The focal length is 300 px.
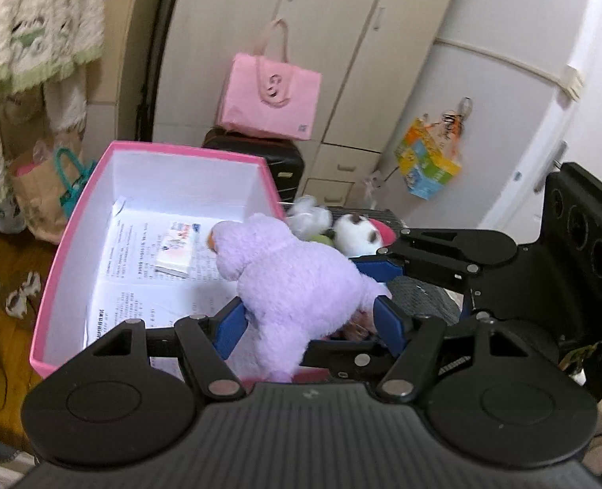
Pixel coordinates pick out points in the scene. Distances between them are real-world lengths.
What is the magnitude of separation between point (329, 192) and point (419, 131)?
554 mm

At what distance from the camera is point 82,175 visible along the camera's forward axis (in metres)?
0.843

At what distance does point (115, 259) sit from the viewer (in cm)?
30.8

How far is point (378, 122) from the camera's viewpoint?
1222mm

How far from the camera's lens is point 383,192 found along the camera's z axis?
137.3 centimetres

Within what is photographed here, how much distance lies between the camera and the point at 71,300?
7.67 inches

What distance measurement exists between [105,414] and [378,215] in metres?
0.577

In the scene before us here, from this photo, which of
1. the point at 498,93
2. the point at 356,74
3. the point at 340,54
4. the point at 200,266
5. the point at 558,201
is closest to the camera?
the point at 558,201

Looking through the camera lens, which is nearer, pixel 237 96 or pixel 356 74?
pixel 237 96

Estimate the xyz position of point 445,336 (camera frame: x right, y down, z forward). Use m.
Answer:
(0.048, 0.031, 0.087)

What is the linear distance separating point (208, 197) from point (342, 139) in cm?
98.2

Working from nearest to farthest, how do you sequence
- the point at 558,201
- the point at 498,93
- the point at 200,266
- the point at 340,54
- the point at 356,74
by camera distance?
the point at 558,201, the point at 200,266, the point at 498,93, the point at 340,54, the point at 356,74

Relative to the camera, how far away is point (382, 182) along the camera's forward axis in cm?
137.8

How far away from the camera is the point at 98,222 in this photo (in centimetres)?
28.5

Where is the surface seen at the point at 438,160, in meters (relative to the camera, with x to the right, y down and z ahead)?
(0.473, -0.289, 0.914)

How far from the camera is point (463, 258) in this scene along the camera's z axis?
0.168m

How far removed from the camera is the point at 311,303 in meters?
0.144

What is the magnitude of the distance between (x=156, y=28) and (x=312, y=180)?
984 millimetres

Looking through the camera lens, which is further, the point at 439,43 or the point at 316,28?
the point at 439,43

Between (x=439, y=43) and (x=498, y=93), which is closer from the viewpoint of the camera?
(x=498, y=93)

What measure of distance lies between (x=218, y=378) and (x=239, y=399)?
1.0 cm

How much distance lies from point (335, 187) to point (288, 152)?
48.8cm

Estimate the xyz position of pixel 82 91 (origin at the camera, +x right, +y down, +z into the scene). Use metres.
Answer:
(-0.820, -0.557, 0.763)
